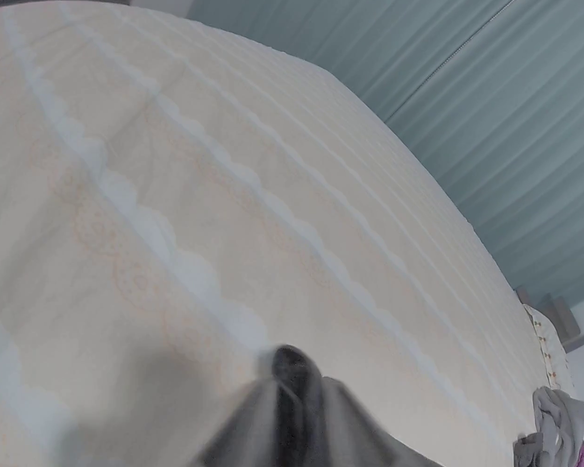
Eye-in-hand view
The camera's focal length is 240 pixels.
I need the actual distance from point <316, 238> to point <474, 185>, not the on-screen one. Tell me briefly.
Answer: About 1350 millimetres, straight-line.
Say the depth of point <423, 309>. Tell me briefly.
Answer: Looks like 196 millimetres.
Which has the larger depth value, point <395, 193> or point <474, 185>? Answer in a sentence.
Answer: Point <474, 185> is further.
